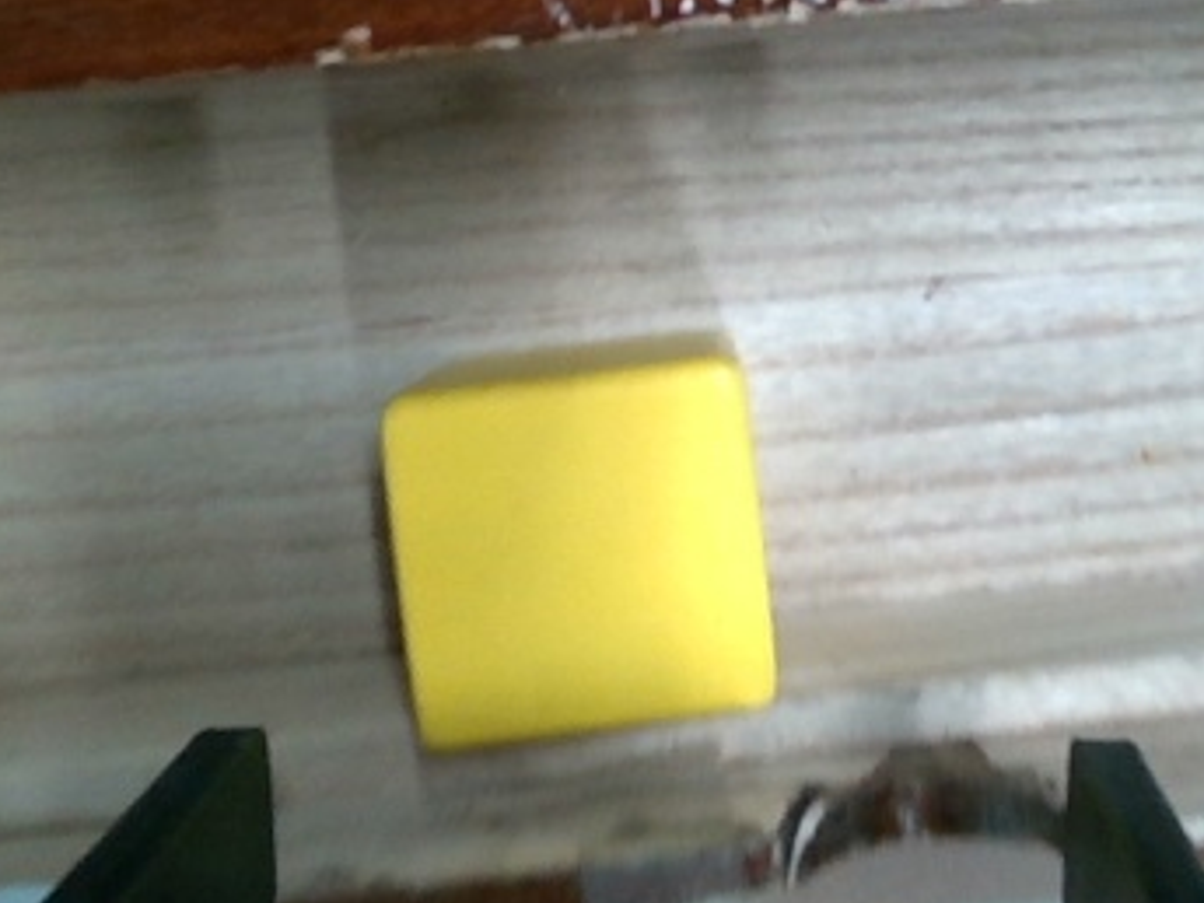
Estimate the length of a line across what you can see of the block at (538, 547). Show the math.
Physical span ≈ 5.0 cm
Edge pixels: (391, 566), (762, 519)
Apparent span = √((762 − 391)² + (566 − 519)²) = 374 px
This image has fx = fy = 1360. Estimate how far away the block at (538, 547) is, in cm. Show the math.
Distance = focal length × physical span / apparent span = 1360 × 5.0 / 374 = 18.2 cm
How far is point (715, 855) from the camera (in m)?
0.17
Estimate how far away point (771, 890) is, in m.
0.17
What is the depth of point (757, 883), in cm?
17.2
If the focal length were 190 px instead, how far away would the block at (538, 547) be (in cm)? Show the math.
Distance = focal length × physical span / apparent span = 190 × 5.0 / 374 = 2.5 cm
